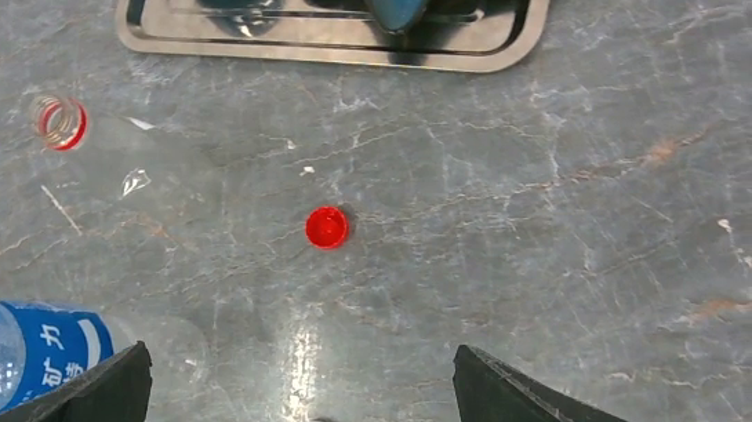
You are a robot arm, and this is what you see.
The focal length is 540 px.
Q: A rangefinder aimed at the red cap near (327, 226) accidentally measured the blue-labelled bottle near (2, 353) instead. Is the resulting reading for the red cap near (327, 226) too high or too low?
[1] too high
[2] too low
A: 2
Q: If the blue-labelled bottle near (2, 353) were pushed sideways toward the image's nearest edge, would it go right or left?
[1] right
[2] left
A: 2
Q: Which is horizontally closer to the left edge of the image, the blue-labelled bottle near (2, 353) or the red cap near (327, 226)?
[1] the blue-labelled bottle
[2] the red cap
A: 1
